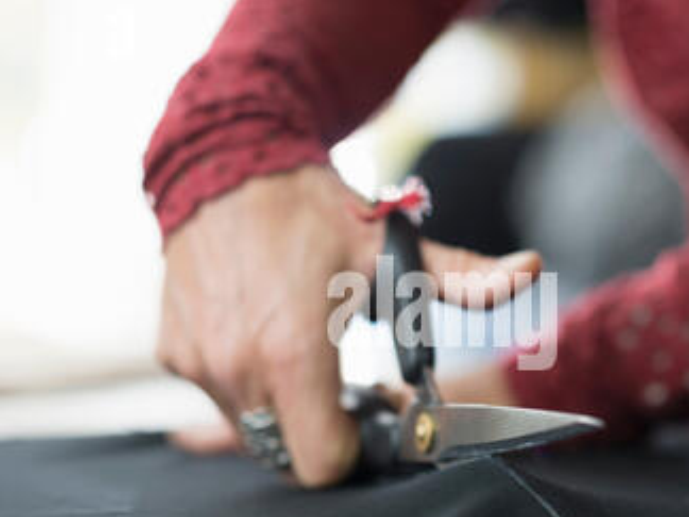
1. Give the depth of the silver ring relative to the camera.
Approximately 26.1 inches.
2. Give the depth of the scissor handle at pixel (x=405, y=298) relative to the camera.
Approximately 24.1 inches.
3. Give the depth of the scissor blade at pixel (x=500, y=428) relative to the camera.
Approximately 22.5 inches.
